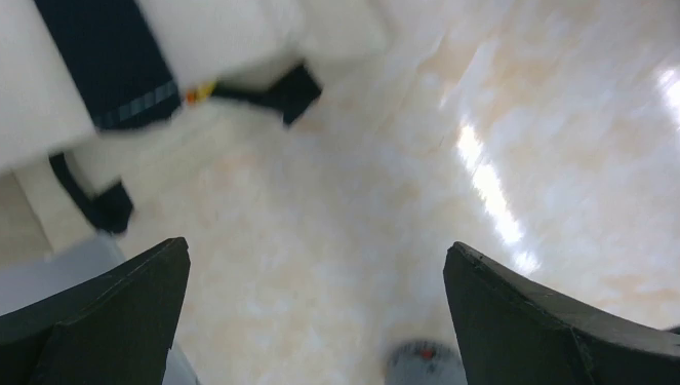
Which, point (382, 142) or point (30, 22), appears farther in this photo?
point (382, 142)

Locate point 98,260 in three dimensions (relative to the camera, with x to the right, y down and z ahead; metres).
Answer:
(-0.230, 0.064, 0.405)

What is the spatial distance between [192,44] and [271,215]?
20.0cm

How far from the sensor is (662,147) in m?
0.30

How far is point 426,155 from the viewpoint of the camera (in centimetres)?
33.1

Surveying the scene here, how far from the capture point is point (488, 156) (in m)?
0.32

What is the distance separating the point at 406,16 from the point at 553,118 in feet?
0.40

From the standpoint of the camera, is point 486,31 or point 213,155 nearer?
point 486,31

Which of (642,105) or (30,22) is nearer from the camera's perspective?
(30,22)

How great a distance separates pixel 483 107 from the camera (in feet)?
1.04

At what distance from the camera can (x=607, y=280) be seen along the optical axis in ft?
1.09

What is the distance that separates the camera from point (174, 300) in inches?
5.24

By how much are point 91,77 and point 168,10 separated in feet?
0.14

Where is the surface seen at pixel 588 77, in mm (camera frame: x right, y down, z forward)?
(162, -75, 300)

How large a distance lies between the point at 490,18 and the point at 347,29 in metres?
0.10

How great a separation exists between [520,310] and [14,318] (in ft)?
0.33

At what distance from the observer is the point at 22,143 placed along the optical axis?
0.576 feet

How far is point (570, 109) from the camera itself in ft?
1.01

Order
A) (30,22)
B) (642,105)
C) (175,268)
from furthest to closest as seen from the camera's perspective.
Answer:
(642,105) > (30,22) > (175,268)

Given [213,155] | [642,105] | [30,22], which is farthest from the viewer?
[213,155]

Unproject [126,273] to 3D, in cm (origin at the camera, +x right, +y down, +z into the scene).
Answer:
(-5.3, 2.0, 10.6)

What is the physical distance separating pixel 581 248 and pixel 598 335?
11.23 inches

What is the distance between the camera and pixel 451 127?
1.060ft
